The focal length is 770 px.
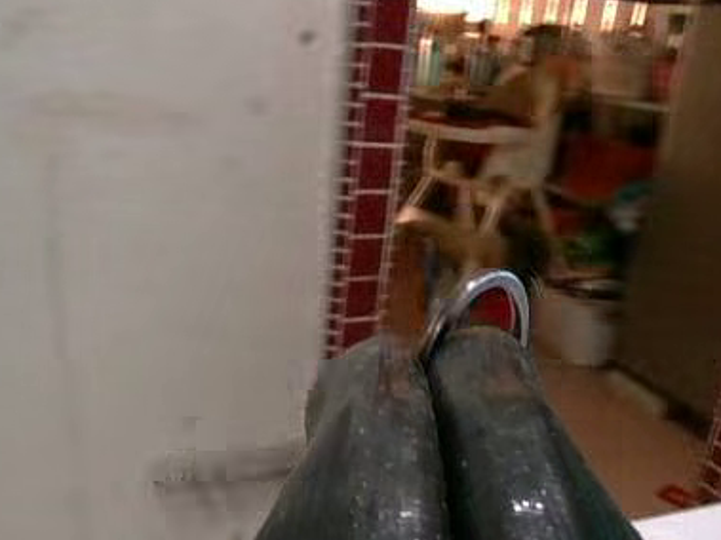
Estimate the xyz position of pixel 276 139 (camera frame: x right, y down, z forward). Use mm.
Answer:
(-97, -148, 893)

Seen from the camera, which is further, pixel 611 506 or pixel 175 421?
pixel 175 421

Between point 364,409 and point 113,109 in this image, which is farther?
point 113,109

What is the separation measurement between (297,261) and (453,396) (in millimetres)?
862

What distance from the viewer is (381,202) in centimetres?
92.5

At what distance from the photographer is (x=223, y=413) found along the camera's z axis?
37.18 inches

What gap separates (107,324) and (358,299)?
29.5 cm

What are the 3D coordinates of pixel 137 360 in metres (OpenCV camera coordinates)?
(-0.259, 0.105, 0.887)

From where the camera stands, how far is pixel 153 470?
0.926 meters

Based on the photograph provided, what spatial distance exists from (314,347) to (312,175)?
215mm

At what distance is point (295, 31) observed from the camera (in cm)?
87.5

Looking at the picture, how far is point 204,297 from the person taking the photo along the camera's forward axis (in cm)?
90.1

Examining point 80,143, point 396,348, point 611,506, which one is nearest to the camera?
point 611,506

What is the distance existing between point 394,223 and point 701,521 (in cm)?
62.7

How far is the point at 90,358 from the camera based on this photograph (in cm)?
86.6

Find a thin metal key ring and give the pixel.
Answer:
(480, 286)

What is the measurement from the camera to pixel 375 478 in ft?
0.205

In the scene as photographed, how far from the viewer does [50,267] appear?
0.831 meters
